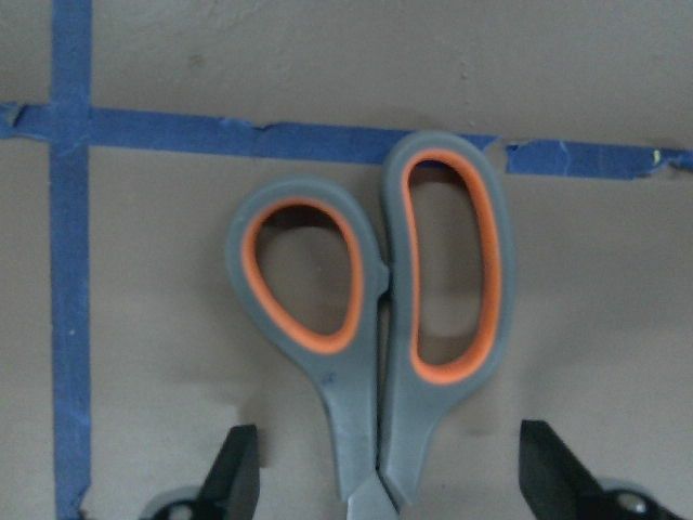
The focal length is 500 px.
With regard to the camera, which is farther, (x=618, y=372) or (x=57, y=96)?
(x=618, y=372)

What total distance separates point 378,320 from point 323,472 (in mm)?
50

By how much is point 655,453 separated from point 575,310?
0.185 ft

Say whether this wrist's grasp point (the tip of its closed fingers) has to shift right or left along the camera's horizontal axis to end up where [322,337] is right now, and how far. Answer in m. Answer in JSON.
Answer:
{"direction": "left", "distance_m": 0.020}

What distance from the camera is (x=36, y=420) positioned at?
141 millimetres

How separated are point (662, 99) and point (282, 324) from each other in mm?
128

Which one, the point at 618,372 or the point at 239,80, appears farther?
the point at 618,372

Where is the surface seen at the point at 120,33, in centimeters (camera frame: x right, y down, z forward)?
(-6.1, -5.8, 13.0)

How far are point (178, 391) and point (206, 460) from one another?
0.075ft

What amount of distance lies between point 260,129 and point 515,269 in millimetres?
84

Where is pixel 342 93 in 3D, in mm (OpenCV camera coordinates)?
(-3, -45, 137)

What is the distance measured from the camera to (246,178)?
0.138 meters

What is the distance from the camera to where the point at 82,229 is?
136 mm

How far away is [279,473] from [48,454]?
66 millimetres

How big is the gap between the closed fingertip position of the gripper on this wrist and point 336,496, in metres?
0.022

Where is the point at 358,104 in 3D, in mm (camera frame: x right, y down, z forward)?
(2, -42, 138)

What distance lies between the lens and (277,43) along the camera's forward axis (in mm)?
134

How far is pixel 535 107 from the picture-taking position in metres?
0.142

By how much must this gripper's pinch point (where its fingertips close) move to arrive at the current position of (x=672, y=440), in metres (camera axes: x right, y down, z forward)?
(0.092, -0.001, 0.001)

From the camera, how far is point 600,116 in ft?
0.474

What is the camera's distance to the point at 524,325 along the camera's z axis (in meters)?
0.151

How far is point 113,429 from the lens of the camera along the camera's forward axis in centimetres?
14.3

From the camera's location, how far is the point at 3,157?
0.432 feet

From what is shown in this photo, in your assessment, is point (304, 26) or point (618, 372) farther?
point (618, 372)
